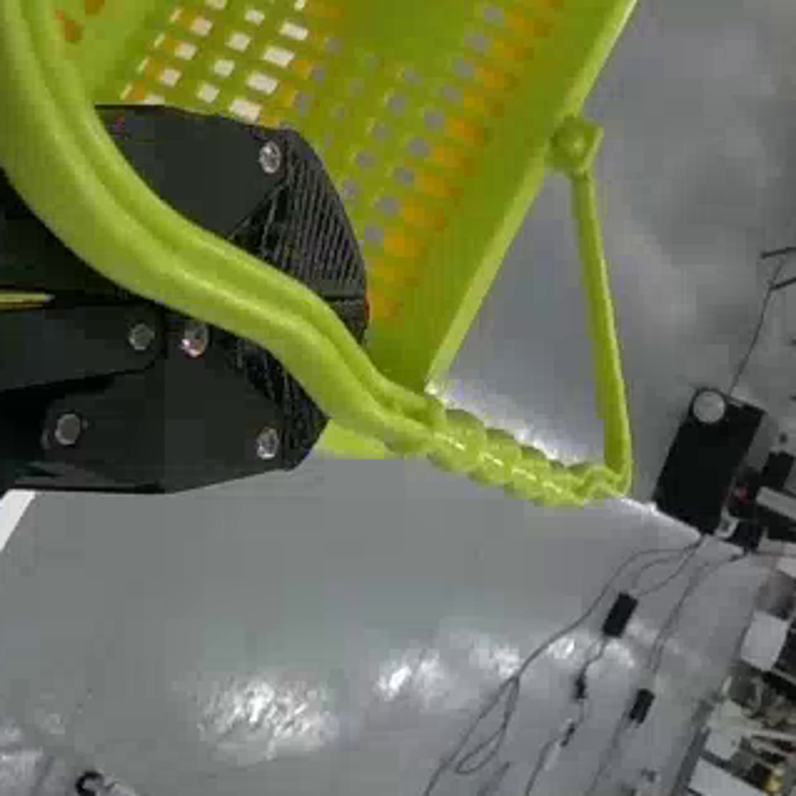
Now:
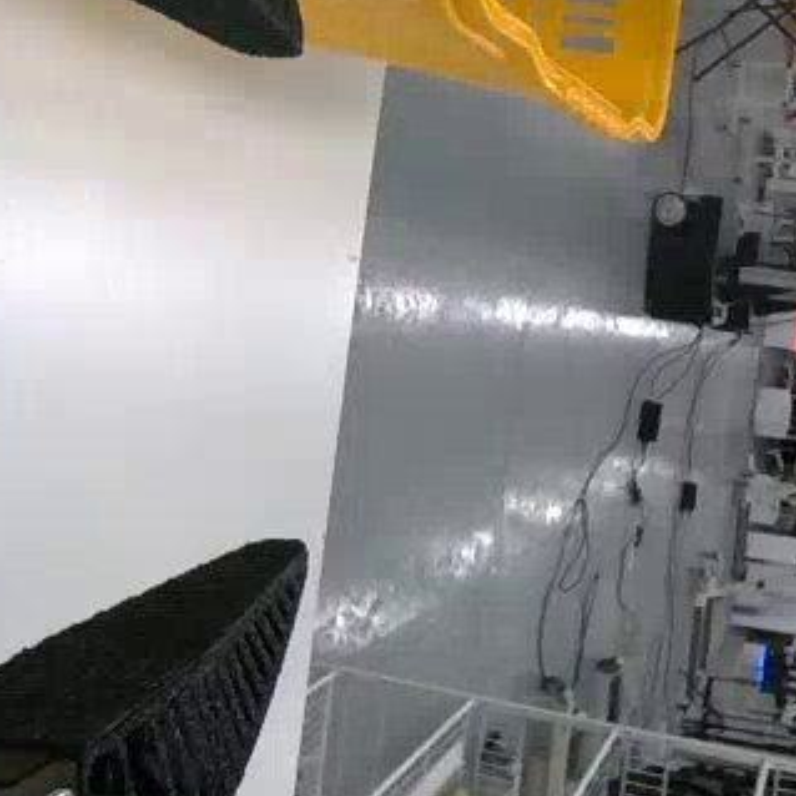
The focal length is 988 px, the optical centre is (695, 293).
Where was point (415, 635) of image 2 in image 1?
[263, 777]
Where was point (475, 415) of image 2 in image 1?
[421, 558]
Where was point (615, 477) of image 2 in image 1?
[562, 664]
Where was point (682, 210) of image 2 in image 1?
[721, 411]
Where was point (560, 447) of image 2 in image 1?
[507, 617]
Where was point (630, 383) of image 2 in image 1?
[611, 569]
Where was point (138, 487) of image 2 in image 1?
out of view
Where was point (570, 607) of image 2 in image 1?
[462, 793]
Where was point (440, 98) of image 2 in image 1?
hidden
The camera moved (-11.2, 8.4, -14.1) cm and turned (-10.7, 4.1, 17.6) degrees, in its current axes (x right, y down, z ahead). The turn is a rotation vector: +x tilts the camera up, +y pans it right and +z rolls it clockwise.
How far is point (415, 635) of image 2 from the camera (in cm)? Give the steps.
Match in image 1: (263, 777)
Lens distortion: too large to triangulate
Estimated depth ≈ 245.8 cm
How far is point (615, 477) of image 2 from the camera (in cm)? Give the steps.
Match in image 1: (562, 664)
Lens distortion: small
Corrected for the turn = (562, 664) rotated by (10.7, -4.1, -17.6) degrees = (586, 502)
Parallax in x = 586 − 615 = -29 px
Pixels from centre = 586 − 695 = -109 px
Depth = (focal length × move right − pixels from centre × move ahead) / parallax = (988 × (-11.2) − (-109) × (-14.1)) / (-29) = (-11065.6 − 1536.9) / (-29) = -12602.5 / (-29) = 434.6 cm
